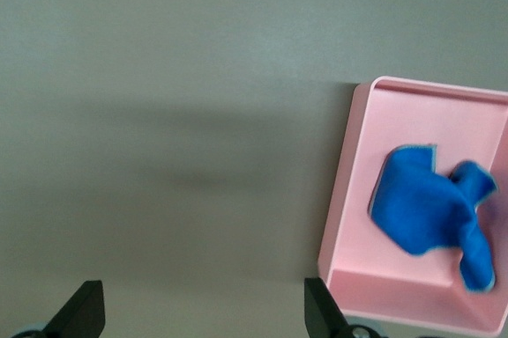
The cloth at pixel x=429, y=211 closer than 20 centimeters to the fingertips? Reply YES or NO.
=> NO.
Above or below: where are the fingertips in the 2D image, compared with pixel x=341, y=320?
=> Above.
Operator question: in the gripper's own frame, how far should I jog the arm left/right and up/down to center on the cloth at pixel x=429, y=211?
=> Right by 30.6 centimeters and down by 5.4 centimeters.
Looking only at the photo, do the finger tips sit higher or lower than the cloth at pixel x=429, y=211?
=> Lower.
